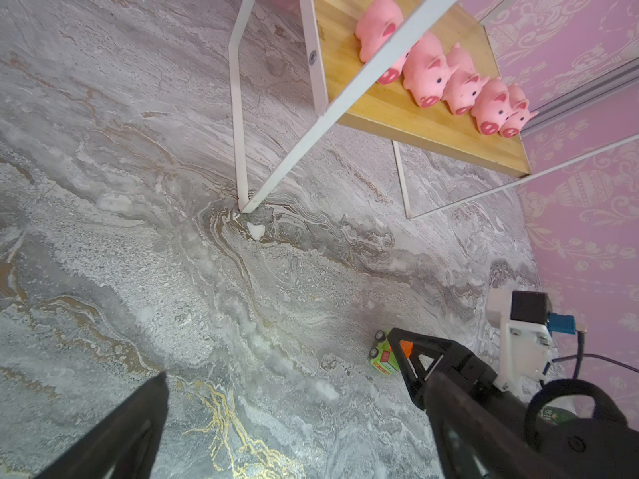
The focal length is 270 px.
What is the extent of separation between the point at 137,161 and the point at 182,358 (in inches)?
6.75

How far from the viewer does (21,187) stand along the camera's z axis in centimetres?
18.3

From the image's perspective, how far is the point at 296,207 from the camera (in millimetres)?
328

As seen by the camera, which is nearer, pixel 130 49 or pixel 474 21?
pixel 130 49

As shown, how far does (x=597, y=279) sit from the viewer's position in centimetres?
67.0

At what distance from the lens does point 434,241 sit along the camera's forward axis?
481 mm

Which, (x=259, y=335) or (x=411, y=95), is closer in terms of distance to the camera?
(x=411, y=95)

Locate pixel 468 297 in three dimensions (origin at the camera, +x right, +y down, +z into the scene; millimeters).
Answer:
(261, 95, 502)

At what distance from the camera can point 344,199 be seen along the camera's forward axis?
0.379 metres

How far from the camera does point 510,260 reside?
63.3cm

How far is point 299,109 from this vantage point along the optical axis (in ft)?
1.210

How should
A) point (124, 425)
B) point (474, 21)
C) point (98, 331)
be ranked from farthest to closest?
point (474, 21) > point (98, 331) > point (124, 425)

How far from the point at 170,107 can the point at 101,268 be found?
164mm

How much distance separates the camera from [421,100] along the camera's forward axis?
20.5 centimetres

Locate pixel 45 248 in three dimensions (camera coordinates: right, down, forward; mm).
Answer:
(-205, 6, 184)

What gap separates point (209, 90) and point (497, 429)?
1.136 feet

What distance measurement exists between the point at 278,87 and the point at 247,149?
0.357ft
